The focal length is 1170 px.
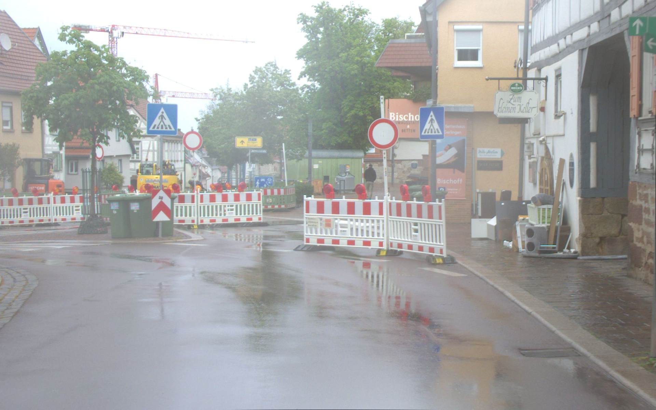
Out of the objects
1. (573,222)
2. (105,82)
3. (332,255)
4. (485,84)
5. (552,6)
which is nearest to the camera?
(573,222)

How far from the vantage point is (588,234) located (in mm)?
20217

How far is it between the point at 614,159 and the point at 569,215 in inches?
57.4

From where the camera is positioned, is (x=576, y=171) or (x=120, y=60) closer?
(x=576, y=171)

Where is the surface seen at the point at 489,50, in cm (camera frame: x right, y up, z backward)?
(475, 434, -3403)

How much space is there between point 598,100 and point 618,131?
64 cm

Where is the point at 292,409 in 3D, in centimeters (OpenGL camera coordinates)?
(-21, -134, -760)

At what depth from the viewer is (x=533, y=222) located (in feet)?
72.5

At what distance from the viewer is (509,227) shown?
24810 millimetres

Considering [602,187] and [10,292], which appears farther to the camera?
[602,187]

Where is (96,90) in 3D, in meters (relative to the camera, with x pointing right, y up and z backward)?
(-5.98, 2.86, -30.48)

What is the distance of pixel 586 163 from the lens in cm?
2032

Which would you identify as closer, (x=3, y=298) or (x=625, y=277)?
(x=3, y=298)

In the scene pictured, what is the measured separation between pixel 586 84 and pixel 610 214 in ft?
7.60

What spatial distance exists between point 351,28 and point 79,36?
46.7 m

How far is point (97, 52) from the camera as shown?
30812 mm

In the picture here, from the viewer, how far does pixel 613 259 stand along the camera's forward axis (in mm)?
19701

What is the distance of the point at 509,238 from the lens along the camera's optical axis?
82.0 ft

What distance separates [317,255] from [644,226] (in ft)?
26.2

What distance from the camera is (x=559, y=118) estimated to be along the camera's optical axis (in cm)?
2312

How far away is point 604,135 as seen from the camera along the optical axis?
20.1m

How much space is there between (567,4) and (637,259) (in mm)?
5575

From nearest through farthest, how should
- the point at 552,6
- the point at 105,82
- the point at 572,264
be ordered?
the point at 572,264 < the point at 552,6 < the point at 105,82
